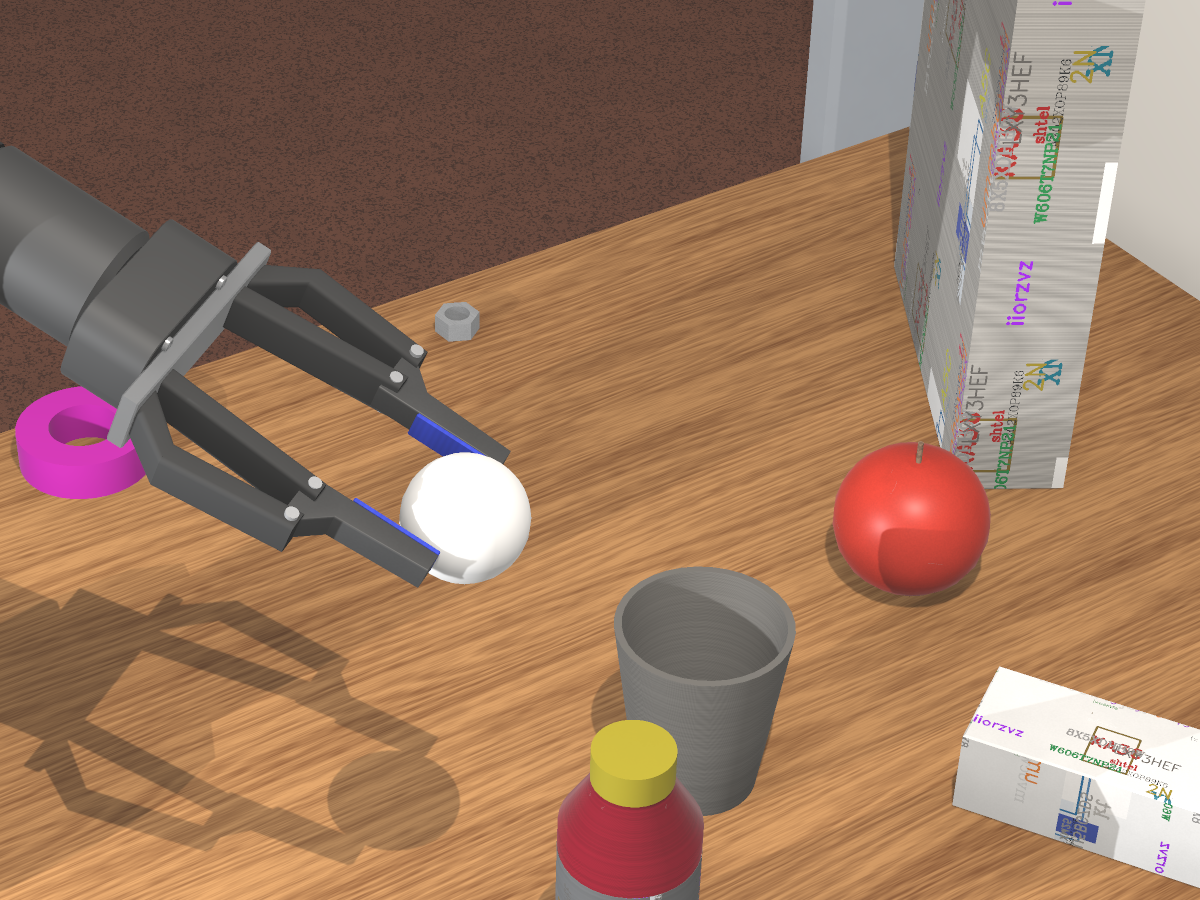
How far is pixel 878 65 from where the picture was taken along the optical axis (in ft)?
9.585

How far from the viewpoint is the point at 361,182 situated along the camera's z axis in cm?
293.7

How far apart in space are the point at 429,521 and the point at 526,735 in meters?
0.258

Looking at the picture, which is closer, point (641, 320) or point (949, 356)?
point (949, 356)

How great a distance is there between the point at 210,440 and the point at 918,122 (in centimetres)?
55.4

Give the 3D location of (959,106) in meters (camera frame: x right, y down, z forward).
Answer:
(0.162, -0.155, 1.178)

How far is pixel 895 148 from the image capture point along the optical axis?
1455mm

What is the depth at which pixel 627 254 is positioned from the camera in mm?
1361

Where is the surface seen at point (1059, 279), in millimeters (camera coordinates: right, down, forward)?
(201, -75, 1139)

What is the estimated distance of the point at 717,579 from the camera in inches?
40.68

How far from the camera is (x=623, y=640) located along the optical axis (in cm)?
99.8

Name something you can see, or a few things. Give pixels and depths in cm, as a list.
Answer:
- ball (468,516): 82.8 cm
- nut (457,321): 128.9 cm

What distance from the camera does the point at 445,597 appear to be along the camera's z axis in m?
1.137

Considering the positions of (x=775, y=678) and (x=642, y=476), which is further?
(x=642, y=476)

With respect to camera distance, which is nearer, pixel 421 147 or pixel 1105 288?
pixel 1105 288

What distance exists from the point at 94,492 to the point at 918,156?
0.431 metres

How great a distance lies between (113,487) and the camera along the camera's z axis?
46.74 inches

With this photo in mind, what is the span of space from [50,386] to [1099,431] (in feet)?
5.170
